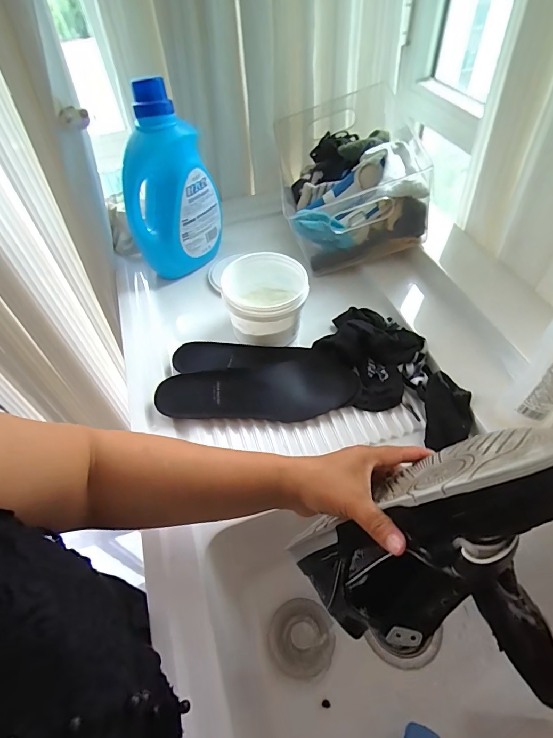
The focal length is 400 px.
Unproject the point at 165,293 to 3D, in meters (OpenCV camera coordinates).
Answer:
(-0.207, -0.141, 0.740)

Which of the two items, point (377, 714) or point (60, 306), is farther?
point (60, 306)

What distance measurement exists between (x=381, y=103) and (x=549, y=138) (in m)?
0.42

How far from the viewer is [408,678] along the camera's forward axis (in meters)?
0.51

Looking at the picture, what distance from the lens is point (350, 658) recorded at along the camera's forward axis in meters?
0.53

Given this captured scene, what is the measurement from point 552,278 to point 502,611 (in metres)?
0.47

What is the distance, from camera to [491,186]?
629mm

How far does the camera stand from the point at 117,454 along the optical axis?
0.35 metres

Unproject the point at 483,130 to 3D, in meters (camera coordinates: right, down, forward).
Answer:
(0.311, -0.358, 0.596)

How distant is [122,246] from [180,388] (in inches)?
15.46

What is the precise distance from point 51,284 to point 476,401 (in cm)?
78.5

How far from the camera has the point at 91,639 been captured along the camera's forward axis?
0.728ft

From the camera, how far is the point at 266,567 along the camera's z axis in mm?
577

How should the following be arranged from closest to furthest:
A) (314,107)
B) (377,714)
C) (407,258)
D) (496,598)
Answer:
(496,598), (377,714), (407,258), (314,107)

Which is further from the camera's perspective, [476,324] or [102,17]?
[476,324]

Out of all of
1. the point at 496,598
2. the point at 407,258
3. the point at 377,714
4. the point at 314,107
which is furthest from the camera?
the point at 314,107

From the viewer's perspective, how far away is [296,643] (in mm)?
524

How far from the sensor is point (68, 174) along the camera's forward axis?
66.2 centimetres

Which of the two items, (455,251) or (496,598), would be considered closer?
(496,598)

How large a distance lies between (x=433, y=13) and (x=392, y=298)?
1.991 ft

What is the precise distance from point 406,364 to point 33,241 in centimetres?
67.6

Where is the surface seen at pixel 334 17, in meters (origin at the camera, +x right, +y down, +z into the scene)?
(0.096, -0.586, 0.661)

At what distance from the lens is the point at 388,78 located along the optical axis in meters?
0.78
